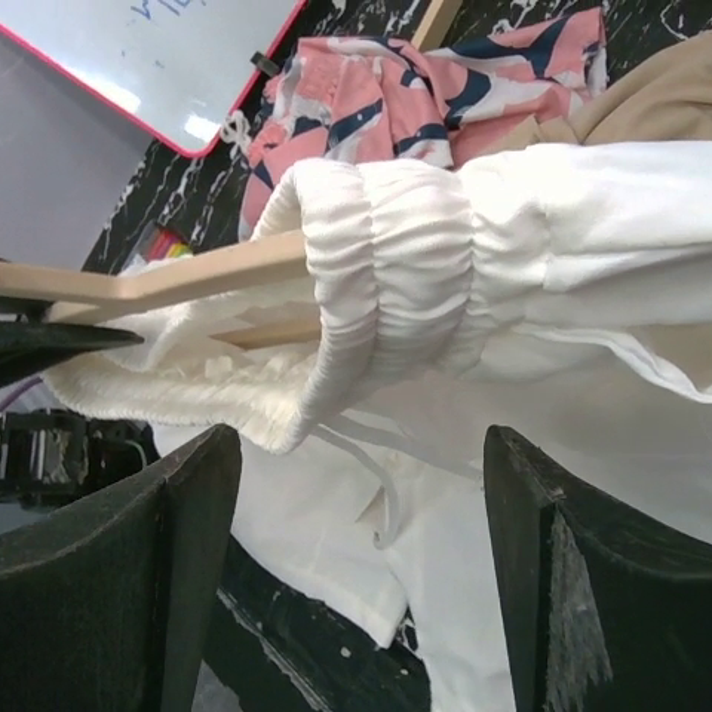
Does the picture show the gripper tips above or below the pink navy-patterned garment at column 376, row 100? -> below
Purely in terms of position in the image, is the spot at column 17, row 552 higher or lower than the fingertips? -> lower
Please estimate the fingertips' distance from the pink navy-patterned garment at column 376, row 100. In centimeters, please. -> about 44.1 cm
